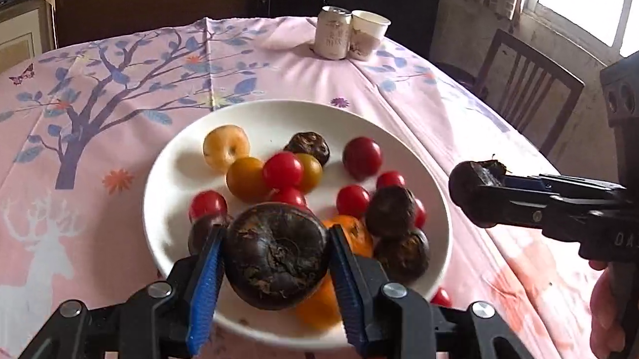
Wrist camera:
Q1. Can you estimate how far the dark fruit located at <276, 258> is from the white plate located at <177, 189>? Round it.
A1. 17 cm

Q2. Before I do anything, I need to know how wide the dark fruit located at <276, 258> is. Round it.
A2. 4 cm

Q3. How far is the pink tablecloth located at <93, 140> from me, looking through this camera? Round it.
A3. 31 cm

Q4. Which is the far one, the dark fruit located at <276, 258> or the white plate located at <177, 189>?
A4. The white plate

